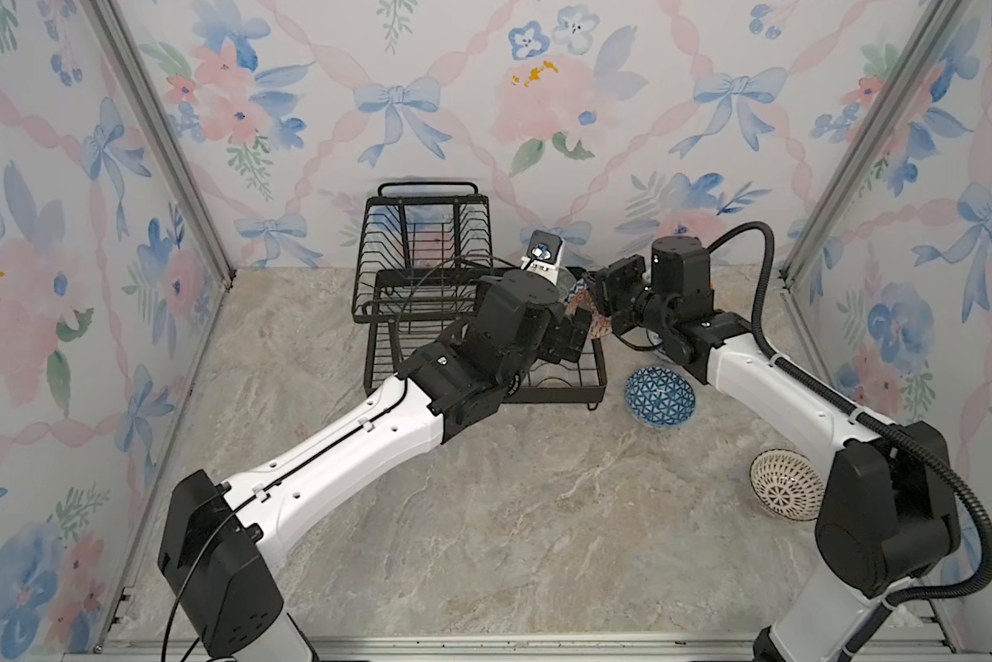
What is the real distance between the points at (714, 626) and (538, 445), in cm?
35.3
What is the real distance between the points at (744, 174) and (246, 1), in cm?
86.9
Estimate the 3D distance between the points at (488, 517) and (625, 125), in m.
0.686
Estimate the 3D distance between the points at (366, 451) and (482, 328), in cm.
15.7
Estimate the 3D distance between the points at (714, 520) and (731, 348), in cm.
39.8
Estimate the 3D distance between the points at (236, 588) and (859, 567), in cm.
48.9
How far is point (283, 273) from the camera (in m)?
1.228
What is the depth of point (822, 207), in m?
1.113
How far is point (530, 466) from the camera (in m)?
0.961
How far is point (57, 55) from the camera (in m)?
0.776
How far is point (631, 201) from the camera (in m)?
1.139
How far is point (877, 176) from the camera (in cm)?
101.2
